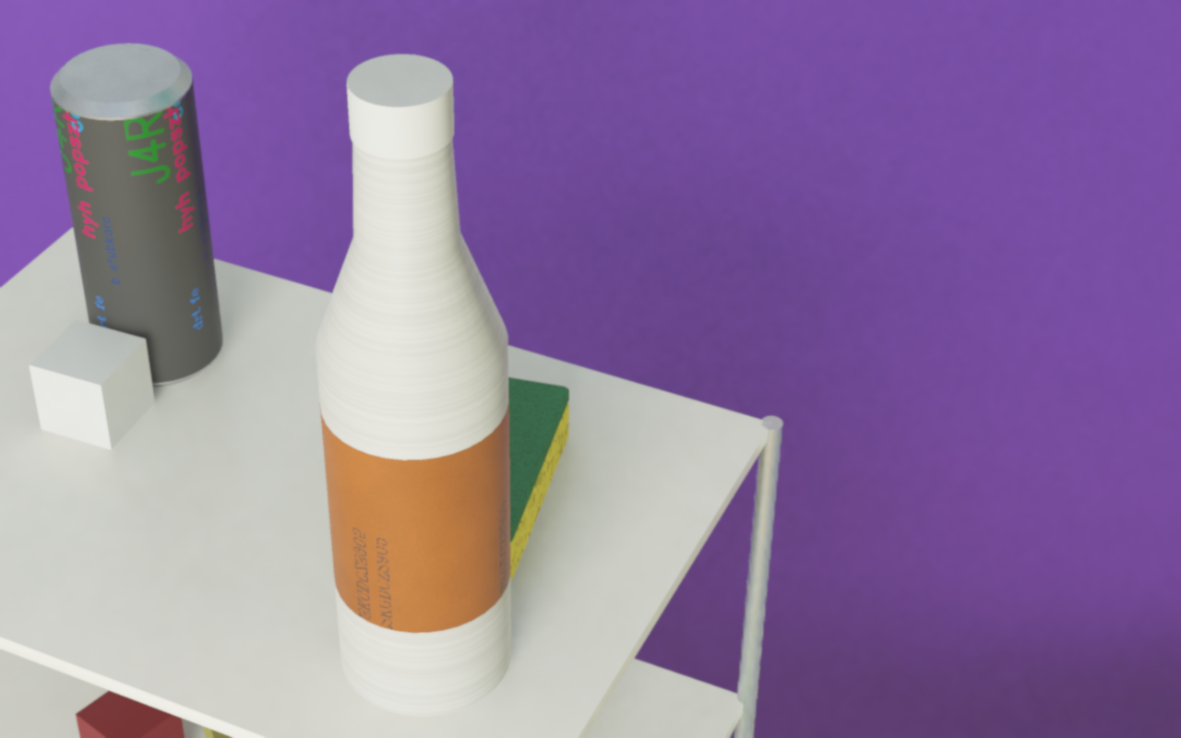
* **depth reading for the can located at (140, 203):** 30.8 inches
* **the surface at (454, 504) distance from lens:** 25.4 inches
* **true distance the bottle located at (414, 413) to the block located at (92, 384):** 8.7 inches
